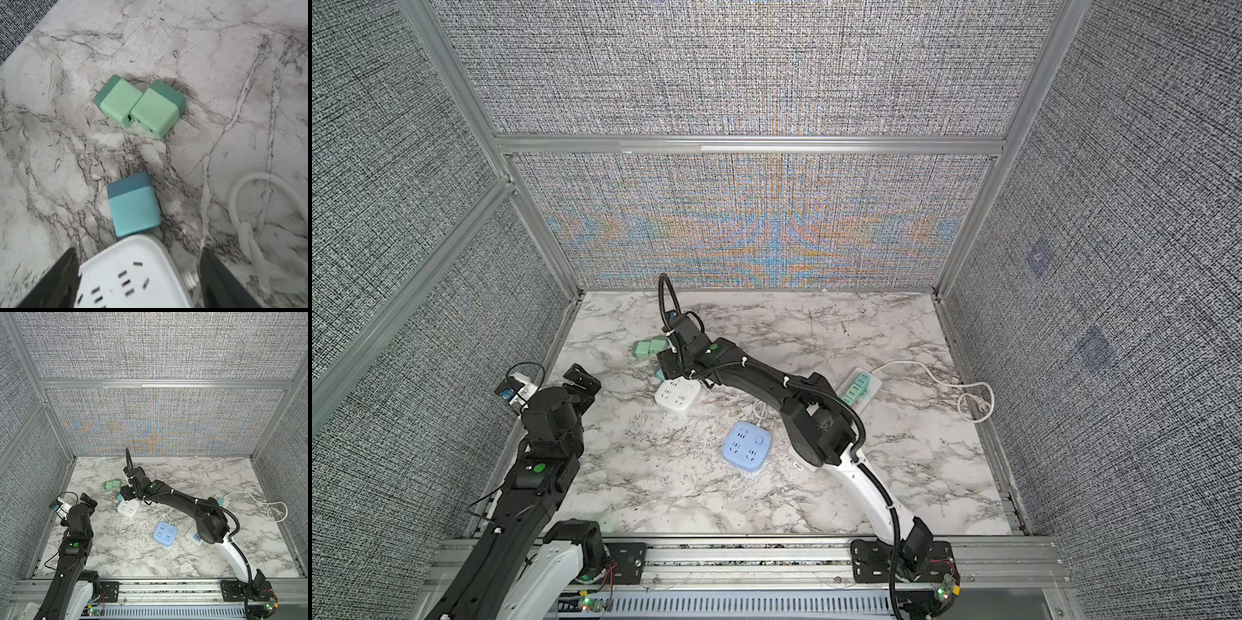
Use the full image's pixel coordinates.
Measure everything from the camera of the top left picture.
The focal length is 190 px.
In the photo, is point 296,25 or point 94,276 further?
point 296,25

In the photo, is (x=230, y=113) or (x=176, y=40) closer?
(x=230, y=113)

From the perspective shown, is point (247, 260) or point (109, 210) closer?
point (247, 260)

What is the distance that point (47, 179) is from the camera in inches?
8.66

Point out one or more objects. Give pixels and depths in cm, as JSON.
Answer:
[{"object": "white square power strip", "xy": [127, 282], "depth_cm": 14.4}, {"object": "single teal plug", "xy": [132, 205], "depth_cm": 16.7}]

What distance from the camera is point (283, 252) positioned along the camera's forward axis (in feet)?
0.533

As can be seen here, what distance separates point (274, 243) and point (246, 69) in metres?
0.169

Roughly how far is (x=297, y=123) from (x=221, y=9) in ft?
0.564

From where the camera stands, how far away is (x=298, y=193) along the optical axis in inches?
6.88

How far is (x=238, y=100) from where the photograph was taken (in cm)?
21.2

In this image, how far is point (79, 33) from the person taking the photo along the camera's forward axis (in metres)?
0.294

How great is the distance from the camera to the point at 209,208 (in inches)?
7.19

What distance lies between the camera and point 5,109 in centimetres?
26.8

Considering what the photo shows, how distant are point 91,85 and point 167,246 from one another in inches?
8.29

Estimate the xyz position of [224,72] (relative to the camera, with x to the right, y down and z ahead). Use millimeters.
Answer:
(81, -89, 226)

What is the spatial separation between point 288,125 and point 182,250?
15.3cm

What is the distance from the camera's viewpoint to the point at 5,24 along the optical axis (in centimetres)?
30.0

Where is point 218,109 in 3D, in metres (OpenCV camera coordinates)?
(0.070, -0.046, 0.212)
